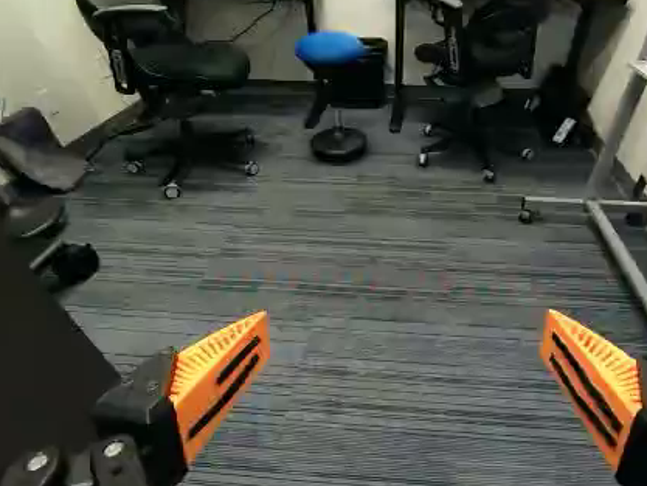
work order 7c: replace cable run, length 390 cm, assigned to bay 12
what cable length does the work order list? the work order lists a cable length of 390 cm.
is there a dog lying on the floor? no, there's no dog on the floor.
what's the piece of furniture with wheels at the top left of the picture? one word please chair
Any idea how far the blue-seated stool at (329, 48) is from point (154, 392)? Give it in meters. The straight-line distance between the blue-seated stool at (329, 48) and point (154, 392) is 1.81 m.
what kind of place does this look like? it looks like an office with rolling chairs and a striped floor.
